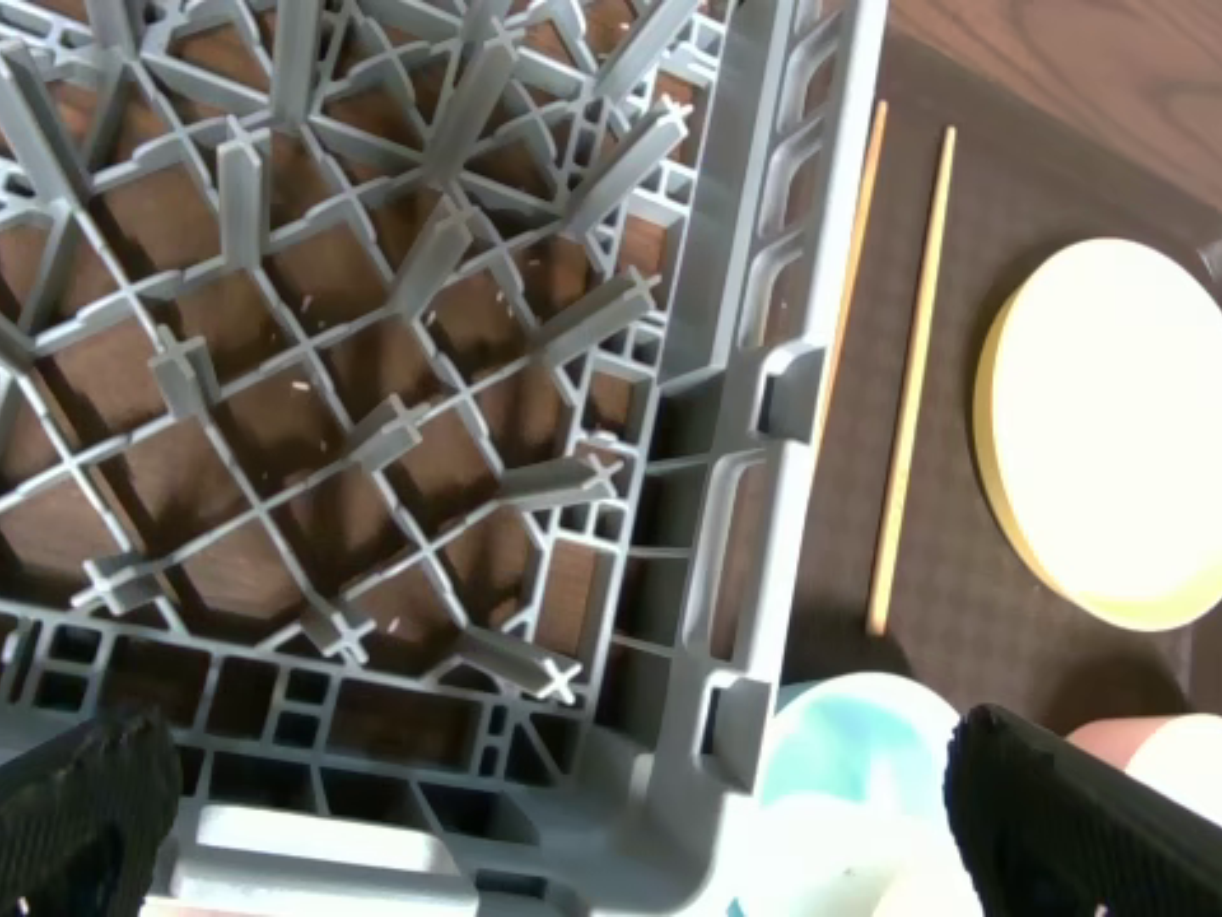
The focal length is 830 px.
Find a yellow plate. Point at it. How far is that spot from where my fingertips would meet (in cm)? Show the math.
Where the fingertips would meet: at (542, 752), depth ~ 9.5 cm
Yellow plate: at (1118, 421), depth ~ 40.8 cm
Ahead = object depth - fingertip depth = 40.8 - 9.5 = 31.3 cm
Right of the fingertips ~ 28.4 cm
Down from the fingertips ~ -5.3 cm
Distance = sqrt(ahead**2 + right**2 + down**2) = sqrt(31.3**2 + 28.4**2 + (-5.3)**2) = 42.6 cm
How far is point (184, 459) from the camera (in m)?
0.261
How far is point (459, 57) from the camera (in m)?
0.296
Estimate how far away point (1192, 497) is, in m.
0.417
